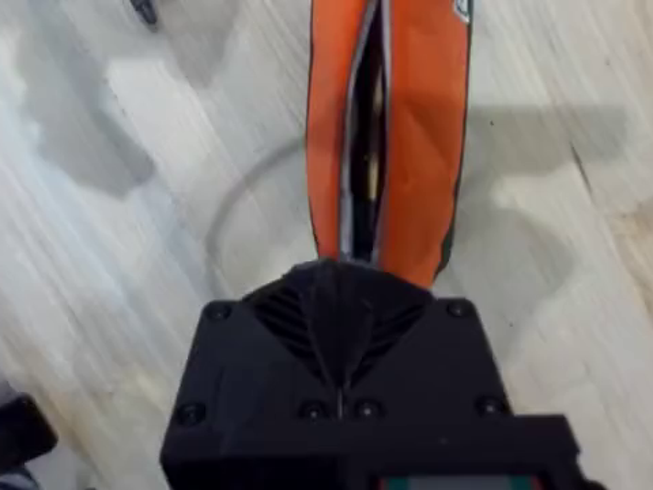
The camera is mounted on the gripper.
Which one's further back, point x=147, y=142 or point x=408, y=302?
Answer: That would be point x=147, y=142.
Estimate the camera's range to point x=475, y=215. [inches]
Answer: It's about 11.8 inches away.
Estimate the camera's range to point x=40, y=355. [inches]
Answer: 14.3 inches, roughly.
